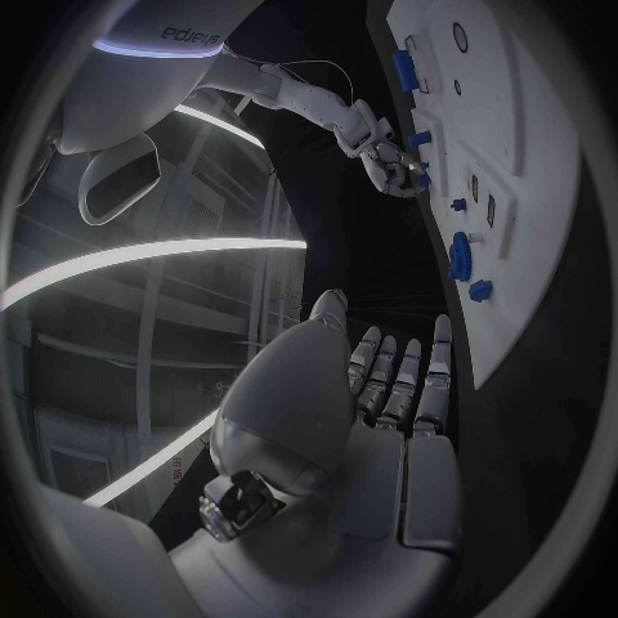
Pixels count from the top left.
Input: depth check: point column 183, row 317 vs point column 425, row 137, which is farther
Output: Point column 183, row 317
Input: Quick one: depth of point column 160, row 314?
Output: 1.46 metres
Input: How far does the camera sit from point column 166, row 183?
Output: 1.74 metres
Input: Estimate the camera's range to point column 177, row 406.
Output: 1.95 metres
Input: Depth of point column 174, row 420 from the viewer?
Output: 1.89 metres
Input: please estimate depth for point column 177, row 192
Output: 1.74 metres
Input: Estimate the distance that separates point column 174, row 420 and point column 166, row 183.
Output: 2.73 metres
